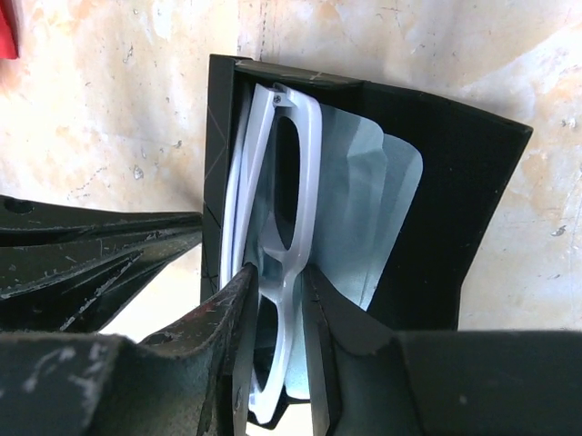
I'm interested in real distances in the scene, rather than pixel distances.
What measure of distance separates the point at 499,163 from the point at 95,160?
23.0 centimetres

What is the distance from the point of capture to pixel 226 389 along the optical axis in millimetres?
75

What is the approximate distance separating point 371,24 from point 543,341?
114mm

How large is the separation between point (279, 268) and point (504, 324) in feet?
0.271

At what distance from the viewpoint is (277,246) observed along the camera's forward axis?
13.0 centimetres

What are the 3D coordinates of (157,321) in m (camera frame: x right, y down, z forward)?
(-0.095, 0.072, 0.254)

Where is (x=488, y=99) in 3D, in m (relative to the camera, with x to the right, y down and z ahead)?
(0.060, -0.037, 0.107)

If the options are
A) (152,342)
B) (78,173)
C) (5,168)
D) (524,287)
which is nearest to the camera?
(152,342)

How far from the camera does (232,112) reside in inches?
4.61

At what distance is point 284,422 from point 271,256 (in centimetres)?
13.4

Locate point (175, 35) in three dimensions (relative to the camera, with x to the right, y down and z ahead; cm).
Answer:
(-5.3, -8.6, 16.4)

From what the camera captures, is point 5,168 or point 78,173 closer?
point 78,173

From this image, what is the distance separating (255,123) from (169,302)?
0.165m

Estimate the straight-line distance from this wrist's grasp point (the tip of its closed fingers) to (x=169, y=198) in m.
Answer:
0.091

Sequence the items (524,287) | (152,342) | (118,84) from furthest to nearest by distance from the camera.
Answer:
(118,84) → (524,287) → (152,342)

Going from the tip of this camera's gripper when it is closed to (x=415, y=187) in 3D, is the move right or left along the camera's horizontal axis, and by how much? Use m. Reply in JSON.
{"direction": "right", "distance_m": 0.046}

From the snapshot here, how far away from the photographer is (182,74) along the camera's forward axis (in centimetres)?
16.9

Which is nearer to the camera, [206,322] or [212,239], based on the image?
[206,322]

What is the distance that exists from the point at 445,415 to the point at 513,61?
107mm

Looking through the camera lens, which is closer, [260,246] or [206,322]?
[206,322]

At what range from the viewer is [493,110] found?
0.353 ft

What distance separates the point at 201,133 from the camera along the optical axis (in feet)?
0.573

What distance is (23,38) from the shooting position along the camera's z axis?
0.766 feet

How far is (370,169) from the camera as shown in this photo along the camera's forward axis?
125 mm

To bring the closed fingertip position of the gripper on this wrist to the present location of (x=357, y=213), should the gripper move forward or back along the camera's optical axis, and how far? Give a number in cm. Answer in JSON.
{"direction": "back", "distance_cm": 1.8}

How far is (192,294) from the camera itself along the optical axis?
221mm

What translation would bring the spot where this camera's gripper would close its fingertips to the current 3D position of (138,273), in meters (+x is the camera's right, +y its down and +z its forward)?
(-0.072, 0.006, 0.028)
